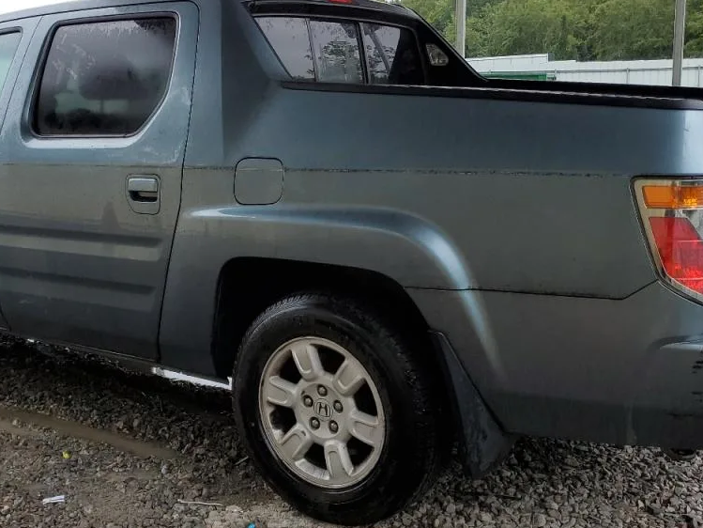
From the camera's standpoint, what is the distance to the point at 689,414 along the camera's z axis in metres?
2.42

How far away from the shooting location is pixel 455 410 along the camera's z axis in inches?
106

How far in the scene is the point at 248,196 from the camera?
2.89 m

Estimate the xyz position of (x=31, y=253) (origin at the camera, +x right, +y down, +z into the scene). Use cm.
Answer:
(-138, -5, 351)

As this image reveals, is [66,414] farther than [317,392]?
Yes

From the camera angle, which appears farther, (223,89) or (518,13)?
(518,13)

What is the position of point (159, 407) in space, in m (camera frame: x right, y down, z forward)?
(-0.94, 0.69, 4.04)

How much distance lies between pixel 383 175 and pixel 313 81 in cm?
47

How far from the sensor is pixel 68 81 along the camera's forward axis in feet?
11.4

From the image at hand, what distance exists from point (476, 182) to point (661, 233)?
1.70 feet

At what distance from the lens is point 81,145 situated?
10.9 ft

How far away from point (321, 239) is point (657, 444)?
3.80ft

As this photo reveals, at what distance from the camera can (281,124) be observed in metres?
2.85

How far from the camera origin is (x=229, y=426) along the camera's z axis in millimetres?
3827

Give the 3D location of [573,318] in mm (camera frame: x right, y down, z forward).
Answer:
(625, 151, 2460)

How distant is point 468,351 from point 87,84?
77.1 inches

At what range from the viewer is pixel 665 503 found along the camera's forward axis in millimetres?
3201

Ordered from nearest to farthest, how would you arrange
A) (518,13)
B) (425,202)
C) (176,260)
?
(425,202) → (176,260) → (518,13)

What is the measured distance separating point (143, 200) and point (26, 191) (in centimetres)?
69

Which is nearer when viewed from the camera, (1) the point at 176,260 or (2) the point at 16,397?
(1) the point at 176,260

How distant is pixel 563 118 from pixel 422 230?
519 millimetres

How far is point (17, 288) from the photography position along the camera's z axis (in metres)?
3.61

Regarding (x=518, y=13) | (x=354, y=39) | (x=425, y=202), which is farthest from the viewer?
(x=518, y=13)
